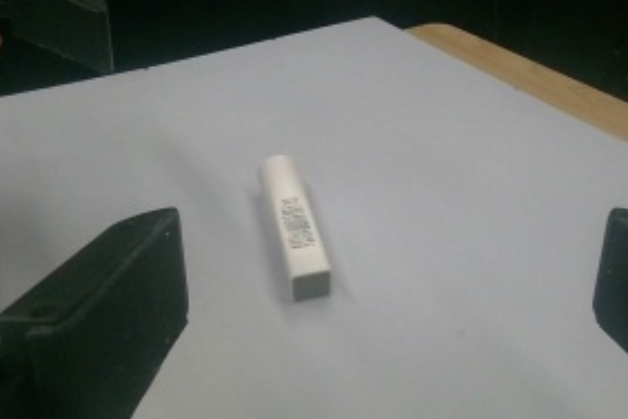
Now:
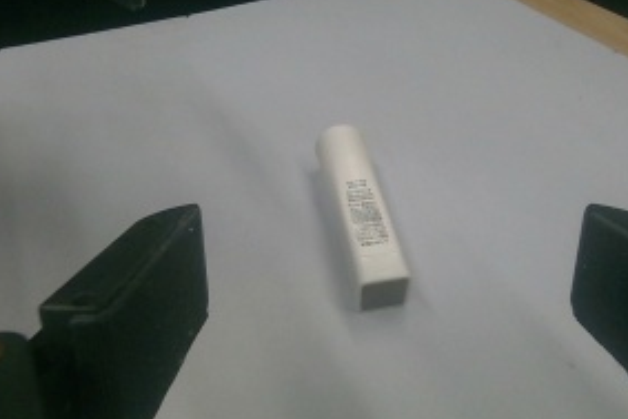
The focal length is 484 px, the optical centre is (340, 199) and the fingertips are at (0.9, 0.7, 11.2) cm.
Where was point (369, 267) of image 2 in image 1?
[298, 264]
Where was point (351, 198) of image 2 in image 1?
[285, 212]
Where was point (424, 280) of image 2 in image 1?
[347, 276]
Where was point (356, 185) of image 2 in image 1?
[289, 202]
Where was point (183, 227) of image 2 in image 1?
[158, 232]
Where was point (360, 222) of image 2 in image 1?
[292, 231]
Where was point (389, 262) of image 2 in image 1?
[315, 260]
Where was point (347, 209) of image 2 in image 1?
[281, 221]
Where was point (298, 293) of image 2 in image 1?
[242, 292]
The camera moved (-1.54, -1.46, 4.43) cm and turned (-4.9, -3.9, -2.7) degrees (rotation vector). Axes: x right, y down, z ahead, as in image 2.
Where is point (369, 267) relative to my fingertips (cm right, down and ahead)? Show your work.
Same point in image 1: (298, 264)
Lens distortion: small
With the camera's turn undone = (298, 264) rotated by (4.9, 3.9, 2.7) degrees = (329, 221)
Shift in y = 221 - 267 = -46 px
Pixels from centre = 221 - 199 = 22 px
Depth = (focal length * move down - pixels from centre * move ahead) / shift = (484 * (-1.46) - 22 * 4.43) / (-46) = (-706.64 - 97.46) / (-46) = -804.1 / (-46) = 17.5 cm
Right of the camera = (x - centre x) * depth / focal length = (369 - 340) * 17.5 / 484 = 1.0 cm
Down from the camera = (y - centre y) * depth / focal length = (267 - 199) * 17.5 / 484 = 2.5 cm
Offset = (right, down, depth) - fingertips = (1.0, 2.5, 17.5) - (0.9, 0.7, 11.2) = (0.1, 1.8, 6.3) cm
If I closed now, would that point be between the fingertips? no
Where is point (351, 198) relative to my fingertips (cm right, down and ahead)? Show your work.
Same point in image 1: (285, 212)
Lens distortion: small
With the camera's turn undone = (285, 212) rotated by (4.9, 3.9, 2.7) degrees = (319, 169)
Shift in x = 319 - 351 = -32 px
Pixels from centre = 319 - 340 = -21 px
Depth = (focal length * move right - pixels from centre * move ahead) / shift = (484 * (-1.54) - (-21) * 4.43) / (-32) = (-745.36 - (-93.03)) / (-32) = -652.33 / (-32) = 20.4 cm
Right of the camera = (x - centre x) * depth / focal length = (351 - 340) * 20.4 / 484 = 0.5 cm
Down from the camera = (y - centre y) * depth / focal length = (198 - 199) * 20.4 / 484 = 0.0 cm
Offset = (right, down, depth) - fingertips = (0.5, 0.0, 20.4) - (0.9, 0.7, 11.2) = (-0.4, -0.7, 9.2) cm
If I closed now, would that point be between the fingertips? no
